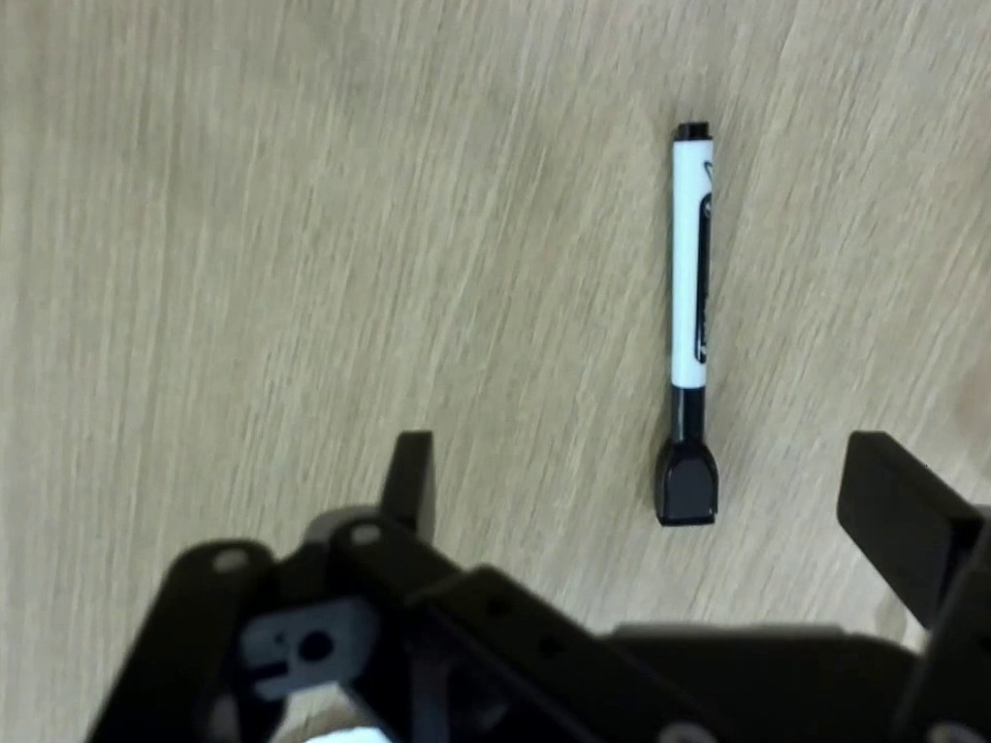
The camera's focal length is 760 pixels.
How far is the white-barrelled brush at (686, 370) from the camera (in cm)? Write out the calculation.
True size ≈ 12.0 cm
Opposite edges: (686, 122), (686, 525)
Size in pixels = 525 − 122 = 403 px
Depth = focal length × true size ÷ size in pixels = 760 × 12.0 ÷ 403 = 22.6 cm
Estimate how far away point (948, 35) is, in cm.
20.7
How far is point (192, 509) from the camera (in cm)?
24.0
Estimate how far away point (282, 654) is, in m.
0.112
